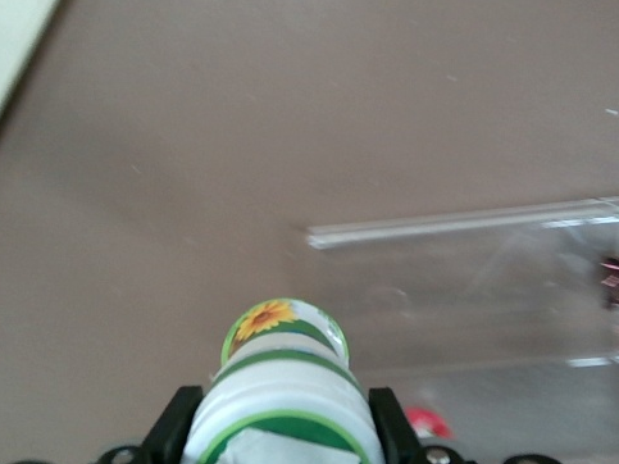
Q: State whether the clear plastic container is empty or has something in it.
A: It has something in it
Q: Distance of the point at x=283, y=440 from the lens?
A: approximately 12.6 centimetres
Q: At what distance from the camera does the point at x=424, y=422 appear?
A: approximately 31.7 centimetres
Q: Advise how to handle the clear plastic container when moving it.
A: Hold it level and steady so the items inside don't slide around or spill.
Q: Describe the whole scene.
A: A white and green item with a yellow flower printed on it sits between the dark gripper fingers at the bottom of the view. Behind it is a plain brownish-grey surface, with a clear plastic container on the right that has a red item and a dark item in it. A pale edge shows in the top left corner.
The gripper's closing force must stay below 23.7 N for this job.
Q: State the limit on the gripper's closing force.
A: Below 23.7 N
